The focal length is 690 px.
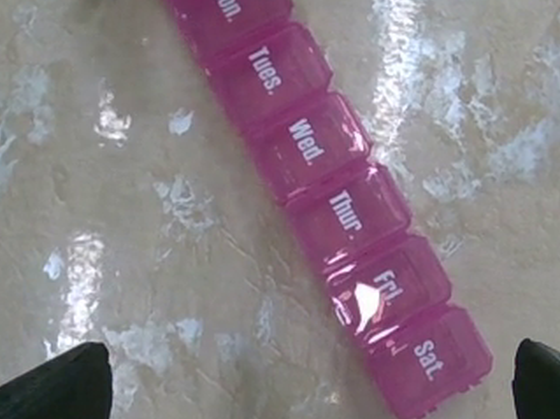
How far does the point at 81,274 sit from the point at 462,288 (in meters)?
0.141

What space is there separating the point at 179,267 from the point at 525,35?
163mm

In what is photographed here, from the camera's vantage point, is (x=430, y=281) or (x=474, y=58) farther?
(x=474, y=58)

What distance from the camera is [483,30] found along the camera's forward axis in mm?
275

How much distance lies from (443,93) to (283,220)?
8.0cm

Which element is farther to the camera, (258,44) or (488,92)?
(488,92)

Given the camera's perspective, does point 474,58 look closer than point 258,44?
No

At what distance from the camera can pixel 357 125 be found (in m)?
0.244

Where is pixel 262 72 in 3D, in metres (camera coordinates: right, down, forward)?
(-0.006, -0.047, 0.245)

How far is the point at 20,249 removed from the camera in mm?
253

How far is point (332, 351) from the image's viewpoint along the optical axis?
25.0cm

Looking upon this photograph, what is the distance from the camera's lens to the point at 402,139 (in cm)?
26.6

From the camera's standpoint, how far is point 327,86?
24.5 centimetres

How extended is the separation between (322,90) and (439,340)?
0.314ft

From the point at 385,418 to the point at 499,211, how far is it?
90 millimetres

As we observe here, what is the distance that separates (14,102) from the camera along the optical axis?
26.3 cm

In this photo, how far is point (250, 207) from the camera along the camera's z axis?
0.849ft

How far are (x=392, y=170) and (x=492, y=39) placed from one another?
6.7 centimetres

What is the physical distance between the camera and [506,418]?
0.248 m

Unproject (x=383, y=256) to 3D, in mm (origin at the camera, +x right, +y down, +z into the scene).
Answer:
(36, 16, 235)

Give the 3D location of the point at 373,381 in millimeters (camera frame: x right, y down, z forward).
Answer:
(34, 63, 249)
